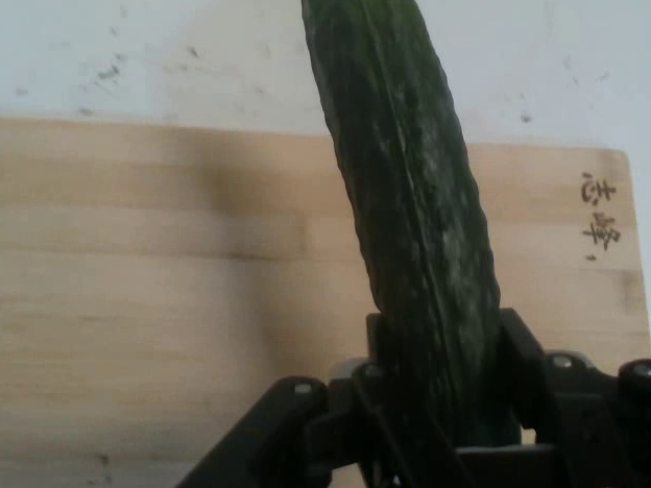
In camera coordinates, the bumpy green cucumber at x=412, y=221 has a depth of 15 centimeters.
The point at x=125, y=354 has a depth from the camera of 28 centimeters.
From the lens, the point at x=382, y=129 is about 15 centimeters away.
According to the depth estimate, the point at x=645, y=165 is 35 centimeters from the camera.
